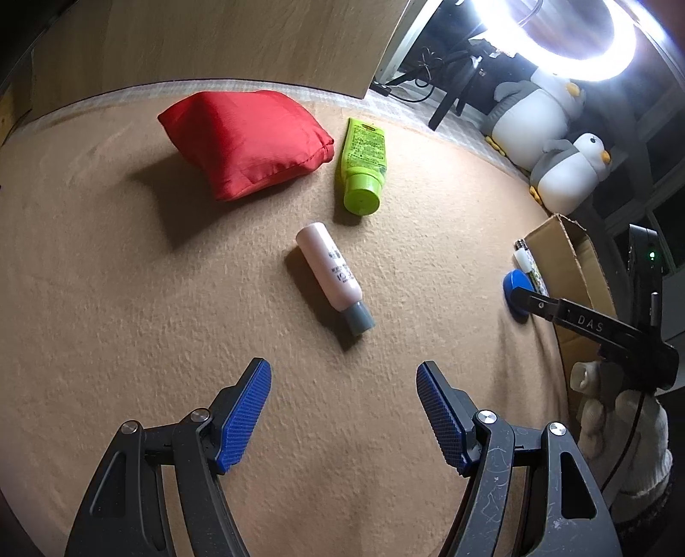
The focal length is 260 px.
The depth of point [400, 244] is 0.21m.
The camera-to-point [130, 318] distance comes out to 0.12m.
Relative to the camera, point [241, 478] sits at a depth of 0.11m.
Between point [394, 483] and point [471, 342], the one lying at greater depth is point [471, 342].
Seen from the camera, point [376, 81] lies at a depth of 0.36m.
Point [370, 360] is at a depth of 0.16m.
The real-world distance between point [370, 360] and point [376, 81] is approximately 0.46m.
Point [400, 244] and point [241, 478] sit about 0.20m from each other.
